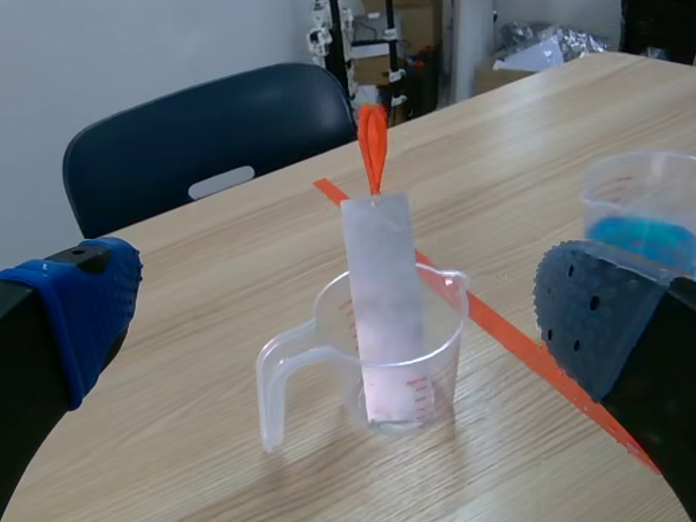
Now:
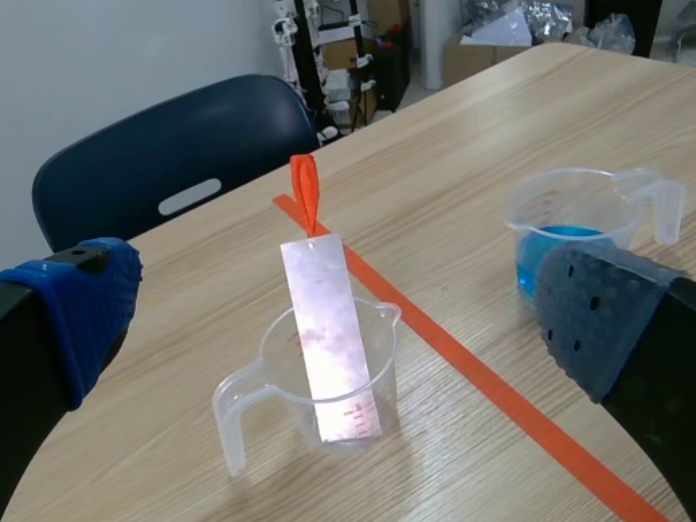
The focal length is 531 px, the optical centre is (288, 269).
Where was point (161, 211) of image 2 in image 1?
[191, 194]
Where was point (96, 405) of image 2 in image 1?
[120, 371]
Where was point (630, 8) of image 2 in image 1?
[668, 43]
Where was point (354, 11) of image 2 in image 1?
[390, 25]
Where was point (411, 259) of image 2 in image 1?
[463, 246]
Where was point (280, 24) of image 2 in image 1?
[315, 34]
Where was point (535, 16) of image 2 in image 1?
[570, 46]
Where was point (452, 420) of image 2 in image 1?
[513, 408]
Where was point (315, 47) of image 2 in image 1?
[347, 60]
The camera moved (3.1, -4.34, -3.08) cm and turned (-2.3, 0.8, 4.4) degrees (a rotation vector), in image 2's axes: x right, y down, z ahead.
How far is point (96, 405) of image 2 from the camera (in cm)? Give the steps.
Match in image 1: (120, 371)
Lens distortion: small
With the camera's turn undone = (120, 371) rotated by (2.3, -0.8, -4.4) degrees = (121, 362)
Disparity in y = 362 - 405 = -43 px
Pixels from centre = 362 - 269 = 93 px
Depth = (focal length * move down - pixels from centre * move ahead) / disparity = (531 * (-4.34) - 93 * (-3.08)) / (-43) = (-2304.54 - (-286.44)) / (-43) = -2018.1 / (-43) = 46.9 cm
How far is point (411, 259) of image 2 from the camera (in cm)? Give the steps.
Match in image 1: (463, 246)
Lens distortion: small
With the camera's turn undone = (463, 246) rotated by (2.3, -0.8, -4.4) degrees = (452, 212)
Disparity in y = 212 - 259 = -47 px
Pixels from centre = 212 - 269 = -57 px
Depth = (focal length * move down - pixels from centre * move ahead) / disparity = (531 * (-4.34) - (-57) * (-3.08)) / (-47) = (-2304.54 - 175.56) / (-47) = -2480.1 / (-47) = 52.8 cm
